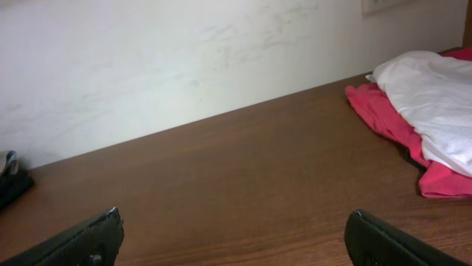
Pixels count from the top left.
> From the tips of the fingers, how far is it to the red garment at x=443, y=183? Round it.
About 29 cm straight-line.
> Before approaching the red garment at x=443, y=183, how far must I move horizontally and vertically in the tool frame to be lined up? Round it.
You'd move 24 cm to the right and 9 cm down.
